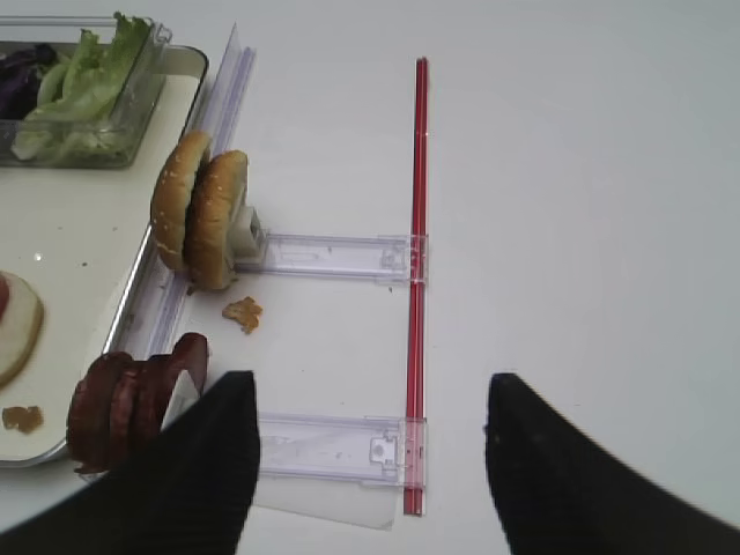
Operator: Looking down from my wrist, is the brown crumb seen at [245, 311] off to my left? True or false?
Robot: True
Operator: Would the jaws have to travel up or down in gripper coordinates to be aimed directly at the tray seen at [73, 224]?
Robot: down
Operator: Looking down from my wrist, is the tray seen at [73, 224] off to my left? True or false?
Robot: True
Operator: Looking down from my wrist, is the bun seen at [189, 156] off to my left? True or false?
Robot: True
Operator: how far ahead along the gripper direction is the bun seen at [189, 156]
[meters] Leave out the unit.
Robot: 0.224
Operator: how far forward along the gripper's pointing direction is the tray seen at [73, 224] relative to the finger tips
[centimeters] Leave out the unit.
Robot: 29.9
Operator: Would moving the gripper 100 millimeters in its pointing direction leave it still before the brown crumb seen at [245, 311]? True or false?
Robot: True
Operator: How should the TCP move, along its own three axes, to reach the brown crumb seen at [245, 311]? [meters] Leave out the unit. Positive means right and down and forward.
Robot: [-0.083, 0.095, 0.237]
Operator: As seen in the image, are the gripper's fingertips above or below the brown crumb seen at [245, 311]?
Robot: Below
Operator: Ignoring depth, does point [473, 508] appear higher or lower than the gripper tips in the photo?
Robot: Lower
